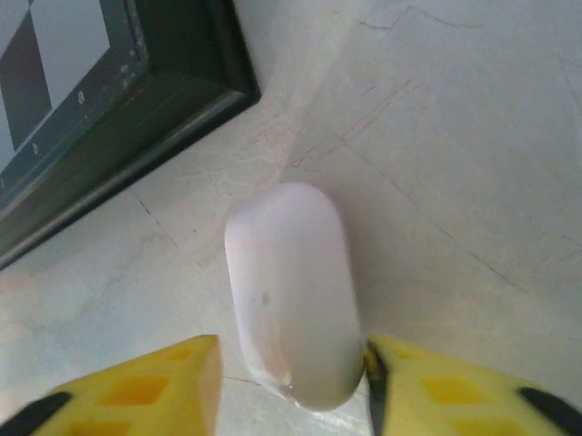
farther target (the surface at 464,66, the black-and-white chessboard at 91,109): The black-and-white chessboard at 91,109.
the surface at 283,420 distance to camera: 126 mm.
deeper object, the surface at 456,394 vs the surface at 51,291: The surface at 51,291.
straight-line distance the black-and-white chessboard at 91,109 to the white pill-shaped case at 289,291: 82 mm.
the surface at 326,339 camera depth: 87 mm.
